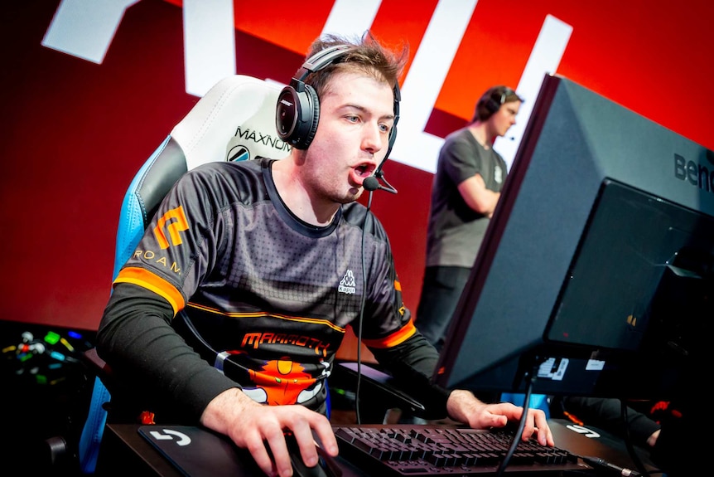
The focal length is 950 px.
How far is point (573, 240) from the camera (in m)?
1.074
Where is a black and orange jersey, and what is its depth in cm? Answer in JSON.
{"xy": [269, 280], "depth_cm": 154.5}
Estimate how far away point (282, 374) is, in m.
1.552
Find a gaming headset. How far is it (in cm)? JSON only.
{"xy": [308, 103], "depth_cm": 158.7}
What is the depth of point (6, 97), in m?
2.320
